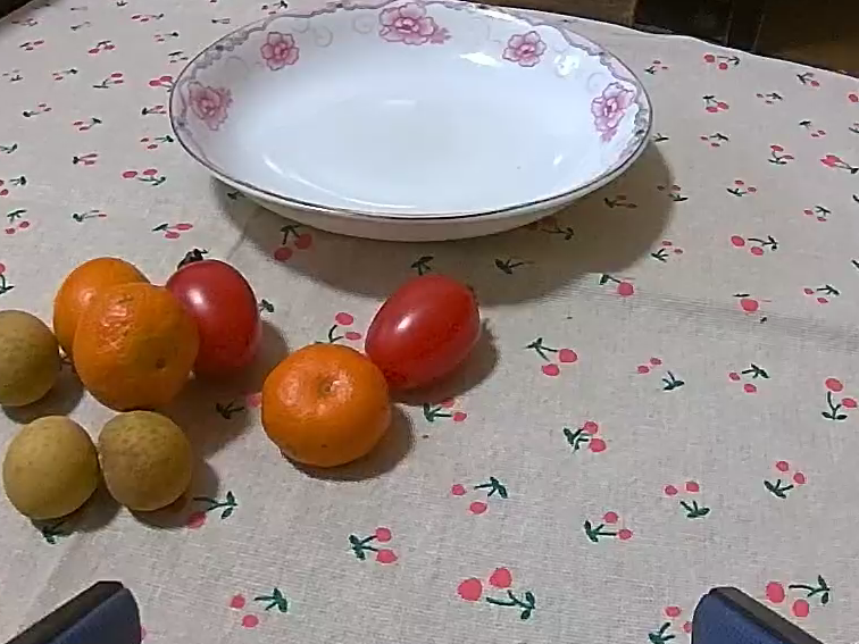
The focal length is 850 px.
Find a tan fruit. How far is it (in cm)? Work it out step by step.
Position in the image: (146, 456)
Edges: (130, 412), (162, 507)
Size in the image = sqrt((162 - 130)**2 + (507 - 412)**2) = 100 px
True size ~ 2.6 cm
Distance = focal length * true size / size in the image = 850 * 2.6 / 100 = 22.1 cm
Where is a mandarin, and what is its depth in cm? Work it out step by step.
Position in the image: (328, 393)
Edges: (281, 361), (370, 450)
Size in the image = sqrt((370 - 281)**2 + (450 - 361)**2) = 126 px
True size ~ 3.4 cm
Distance = focal length * true size / size in the image = 850 * 3.4 / 126 = 22.9 cm
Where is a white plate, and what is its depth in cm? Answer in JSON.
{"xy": [366, 117], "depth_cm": 34.8}
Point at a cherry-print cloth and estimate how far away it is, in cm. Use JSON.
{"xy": [808, 368], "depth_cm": 26.1}
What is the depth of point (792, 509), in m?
0.224
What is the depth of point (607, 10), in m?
0.487
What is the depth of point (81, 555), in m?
0.208
